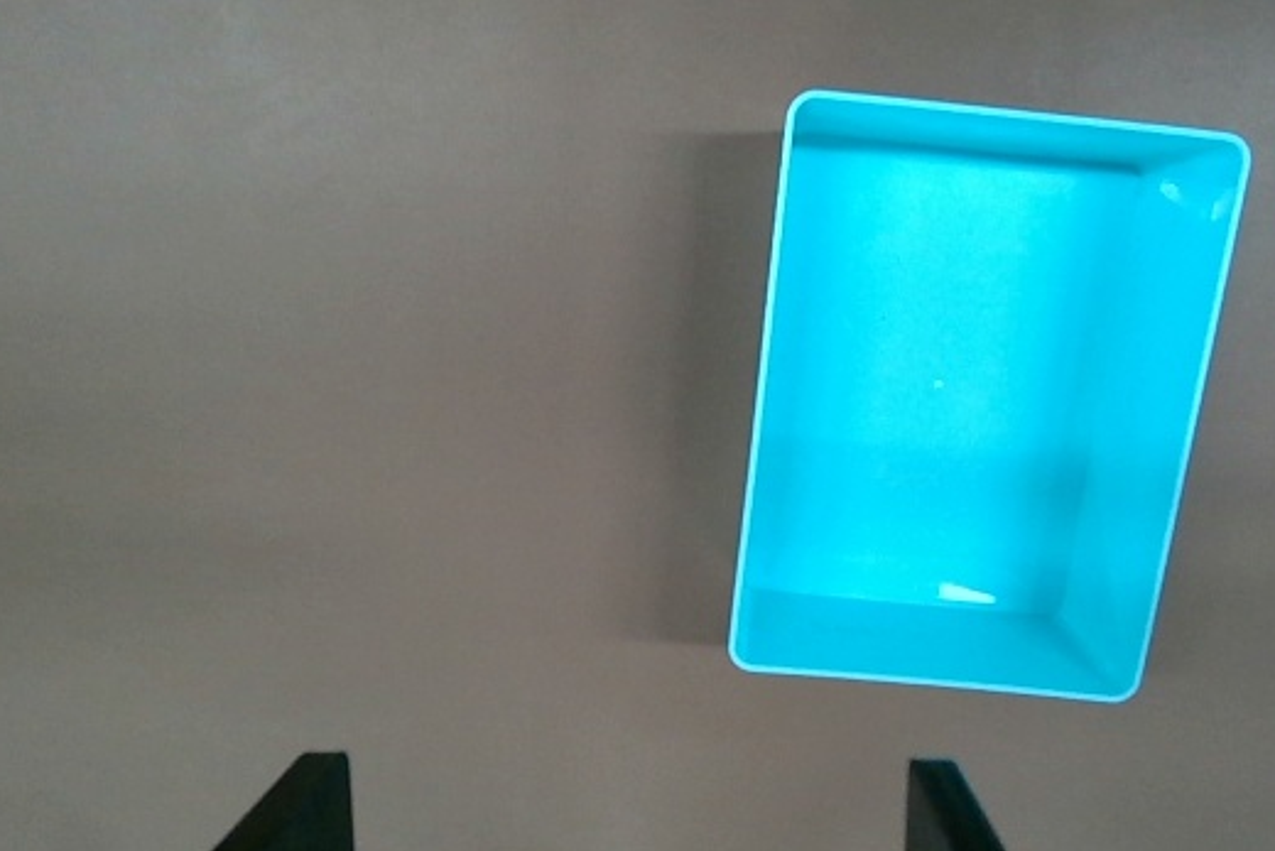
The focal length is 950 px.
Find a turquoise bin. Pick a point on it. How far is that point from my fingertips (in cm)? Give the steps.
Where the fingertips would meet: pixel (637, 778), depth ≈ 16.4 cm
Turquoise bin: pixel (996, 280), depth ≈ 59.5 cm
Forward = object depth - fingertip depth = 59.5 - 16.4 = 43.1 cm
Right of the fingertips ≈ 19.7 cm
Down from the fingertips ≈ -15.5 cm
Straight-line distance = √(forward² + right² + down²) = √(43.1² + 19.7² + (-15.5)²) = 49.9 cm
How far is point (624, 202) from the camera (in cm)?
58.9
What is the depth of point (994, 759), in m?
0.67
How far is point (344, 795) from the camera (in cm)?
14.8
